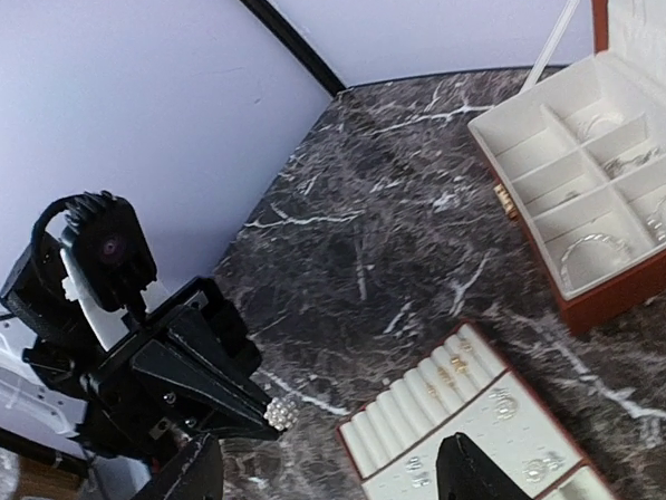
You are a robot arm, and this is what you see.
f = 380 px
[INFO] fingertip plane to the box at 590,151: 23.9 centimetres
[INFO] fingertip plane to the tiny sparkly silver stud at 280,415: 4.9 centimetres
[INFO] TCP aim correction toward the box at 590,151: 23.9 centimetres right, 5.6 centimetres up
